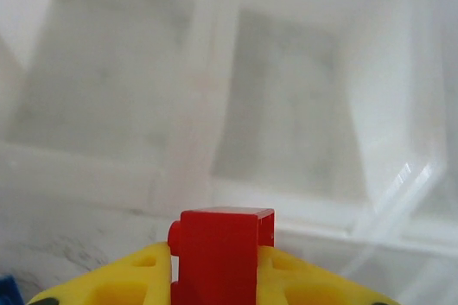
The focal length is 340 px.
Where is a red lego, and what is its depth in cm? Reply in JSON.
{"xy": [214, 242], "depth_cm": 7.6}
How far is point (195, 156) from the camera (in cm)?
16.8
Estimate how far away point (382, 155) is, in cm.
19.8
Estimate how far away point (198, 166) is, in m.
0.17
